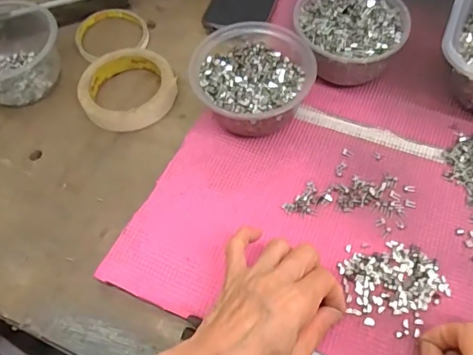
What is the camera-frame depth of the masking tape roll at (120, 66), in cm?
49.7
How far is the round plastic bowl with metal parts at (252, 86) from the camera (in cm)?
46.4
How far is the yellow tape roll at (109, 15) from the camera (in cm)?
56.0
